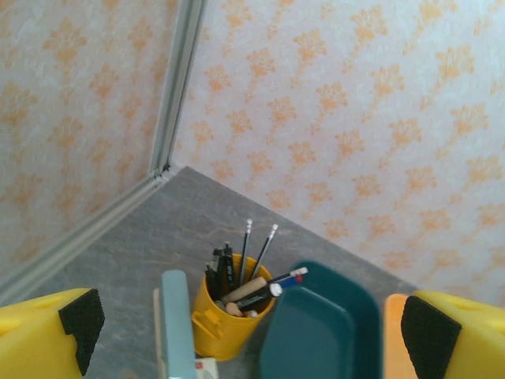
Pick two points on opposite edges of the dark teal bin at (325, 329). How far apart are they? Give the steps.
True size ≈ 17.1 cm
Edge pixels: (272, 319), (381, 319)
Size in pixels = 381 - 272 = 109 px
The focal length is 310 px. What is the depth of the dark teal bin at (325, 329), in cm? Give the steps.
Distance from the camera = focal length · true size / size in pixels = 310 · 17.1 / 109 = 48.6 cm
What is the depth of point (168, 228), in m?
0.571
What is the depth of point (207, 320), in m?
0.368
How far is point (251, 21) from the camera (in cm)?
54.3
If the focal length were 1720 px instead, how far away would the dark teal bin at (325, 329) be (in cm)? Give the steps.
Distance from the camera = focal length · true size / size in pixels = 1720 · 17.1 / 109 = 269.8 cm
